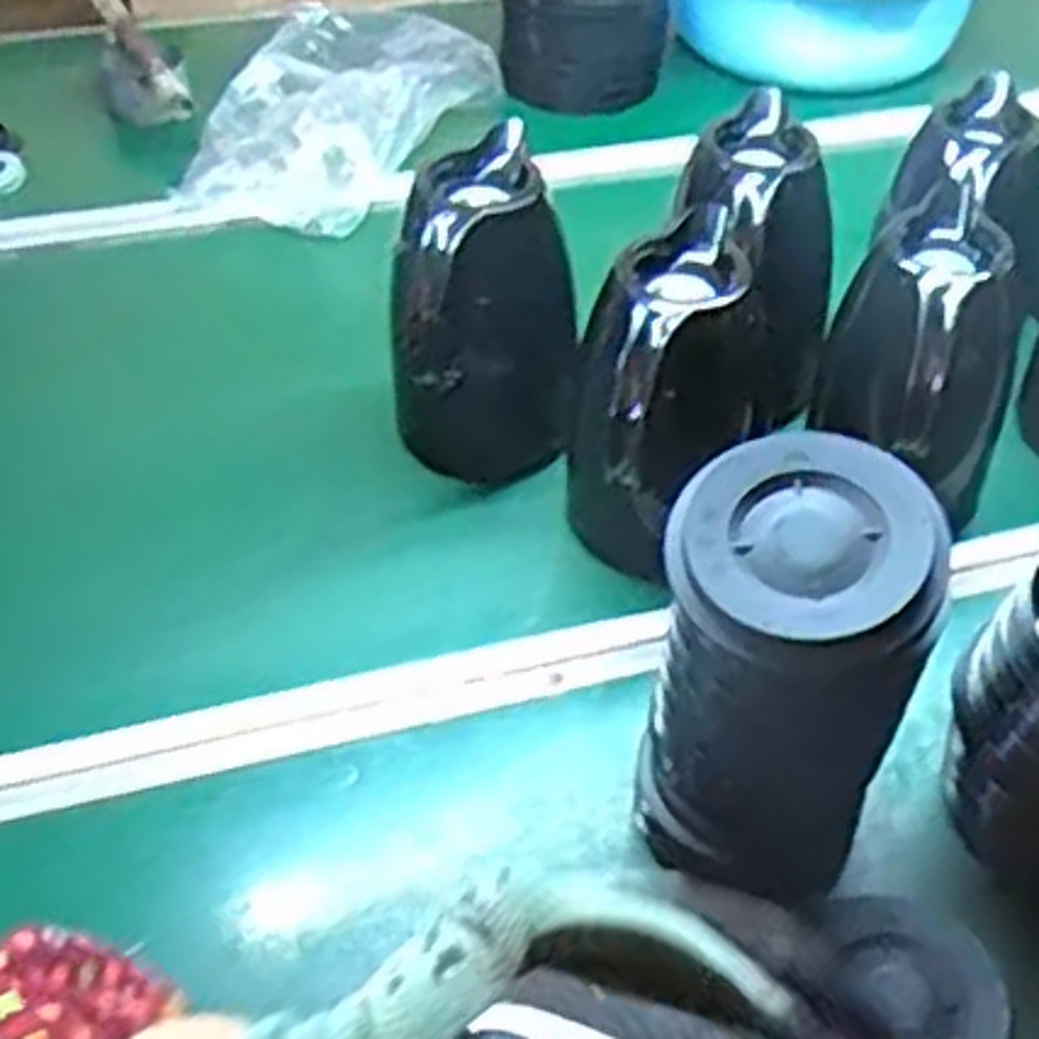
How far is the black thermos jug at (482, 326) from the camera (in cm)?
89.1
